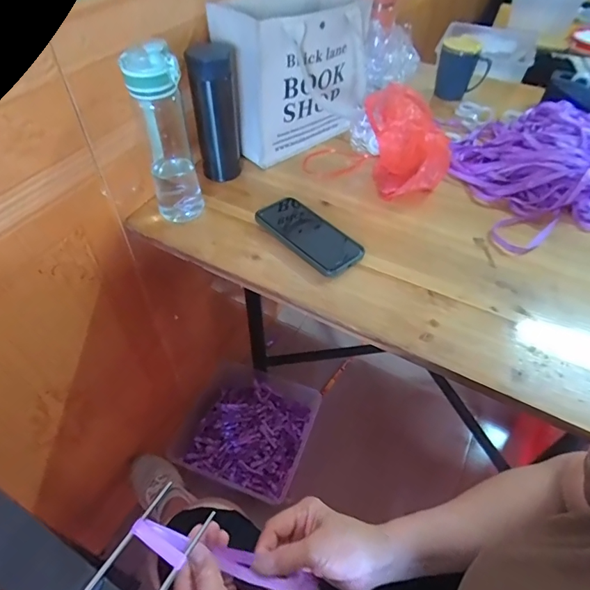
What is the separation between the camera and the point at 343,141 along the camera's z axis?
809 mm

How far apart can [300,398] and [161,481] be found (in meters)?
0.43

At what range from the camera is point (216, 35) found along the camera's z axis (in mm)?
654

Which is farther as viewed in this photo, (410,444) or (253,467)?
(410,444)

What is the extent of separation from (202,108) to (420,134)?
33.5 centimetres

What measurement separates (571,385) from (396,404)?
2.784 feet

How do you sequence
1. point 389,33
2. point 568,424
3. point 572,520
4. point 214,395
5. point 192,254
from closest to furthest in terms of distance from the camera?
point 572,520
point 568,424
point 192,254
point 389,33
point 214,395

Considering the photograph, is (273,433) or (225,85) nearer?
(225,85)

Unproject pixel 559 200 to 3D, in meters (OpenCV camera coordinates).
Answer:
(0.424, -0.151, 0.672)

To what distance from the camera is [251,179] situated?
0.74 meters

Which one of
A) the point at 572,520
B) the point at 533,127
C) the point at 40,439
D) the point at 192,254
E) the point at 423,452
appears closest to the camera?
the point at 572,520

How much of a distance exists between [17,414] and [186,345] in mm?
416

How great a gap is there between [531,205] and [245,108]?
1.607ft

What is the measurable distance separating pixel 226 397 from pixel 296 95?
79.9cm

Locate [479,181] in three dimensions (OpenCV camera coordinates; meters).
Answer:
(0.313, -0.192, 0.712)

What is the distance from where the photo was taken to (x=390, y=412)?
4.262ft

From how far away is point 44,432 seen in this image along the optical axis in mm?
679

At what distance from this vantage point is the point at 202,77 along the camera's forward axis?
23.89 inches

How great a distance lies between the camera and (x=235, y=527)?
20.52 inches

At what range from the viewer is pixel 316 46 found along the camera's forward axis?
65.5 cm

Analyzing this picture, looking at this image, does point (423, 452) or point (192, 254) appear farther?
point (423, 452)

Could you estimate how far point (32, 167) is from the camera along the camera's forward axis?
49.7 centimetres

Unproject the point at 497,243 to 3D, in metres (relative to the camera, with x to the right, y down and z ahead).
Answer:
(0.296, -0.075, 0.614)
